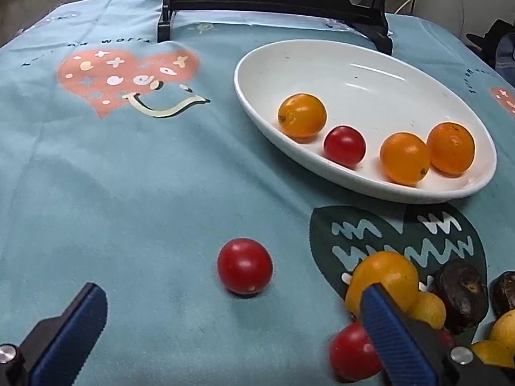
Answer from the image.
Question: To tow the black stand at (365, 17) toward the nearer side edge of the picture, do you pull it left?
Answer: No

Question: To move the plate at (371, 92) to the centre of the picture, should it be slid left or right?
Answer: Left

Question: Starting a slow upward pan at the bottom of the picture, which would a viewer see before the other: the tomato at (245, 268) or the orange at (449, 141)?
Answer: The tomato

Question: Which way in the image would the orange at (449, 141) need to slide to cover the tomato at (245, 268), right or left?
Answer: Left

